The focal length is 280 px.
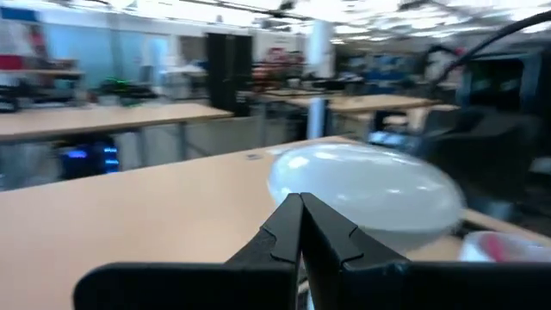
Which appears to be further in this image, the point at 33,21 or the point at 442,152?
the point at 33,21

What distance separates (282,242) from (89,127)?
2164 millimetres

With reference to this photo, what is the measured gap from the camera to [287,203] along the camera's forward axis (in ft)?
0.30

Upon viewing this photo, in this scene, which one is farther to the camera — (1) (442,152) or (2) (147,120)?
(2) (147,120)

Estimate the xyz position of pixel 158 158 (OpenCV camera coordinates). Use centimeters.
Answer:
(-123.5, 0.7, 290.3)

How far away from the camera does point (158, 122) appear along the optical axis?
2071 millimetres

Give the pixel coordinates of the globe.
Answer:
(370, 191)

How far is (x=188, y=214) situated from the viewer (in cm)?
73.7

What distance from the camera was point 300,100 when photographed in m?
2.99

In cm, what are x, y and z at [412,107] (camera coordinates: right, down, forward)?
(137.4, -50.8, 281.6)

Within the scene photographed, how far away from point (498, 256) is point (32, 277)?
2.583ft

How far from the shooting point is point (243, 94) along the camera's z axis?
144.94 inches

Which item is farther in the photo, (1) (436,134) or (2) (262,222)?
(2) (262,222)

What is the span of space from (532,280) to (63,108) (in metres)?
3.10

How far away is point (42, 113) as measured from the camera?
2.19 meters

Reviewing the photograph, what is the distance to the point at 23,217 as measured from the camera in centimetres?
69.1

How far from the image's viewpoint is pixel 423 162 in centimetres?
17.2

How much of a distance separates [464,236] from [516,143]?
23.12 inches
